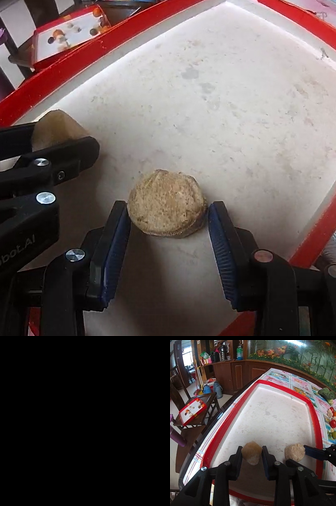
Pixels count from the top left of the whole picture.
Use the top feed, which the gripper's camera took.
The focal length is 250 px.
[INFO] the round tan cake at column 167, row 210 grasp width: 3.5 centimeters
